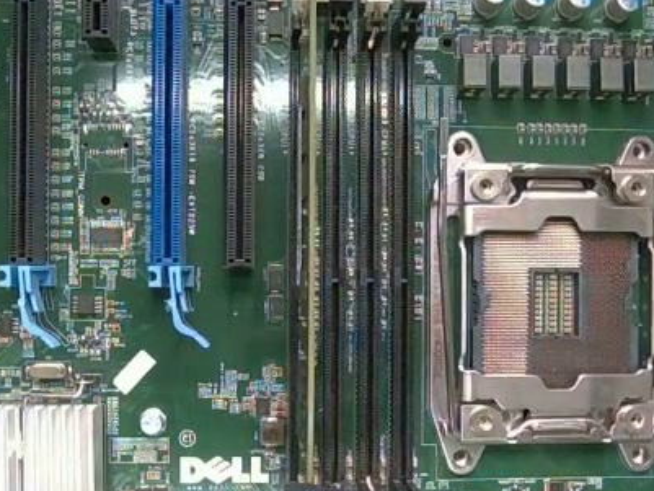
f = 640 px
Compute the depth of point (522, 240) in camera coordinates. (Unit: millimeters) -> approximately 199 mm
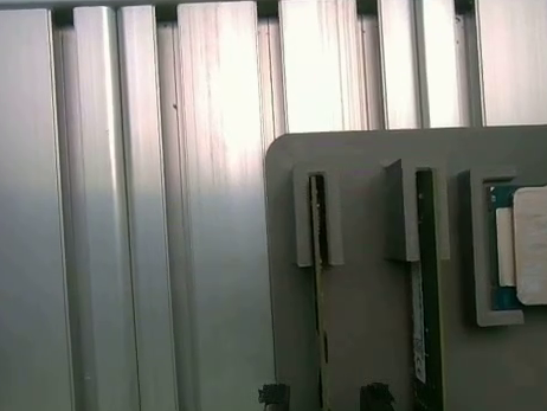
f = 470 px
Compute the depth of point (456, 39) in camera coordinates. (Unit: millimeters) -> approximately 191 mm
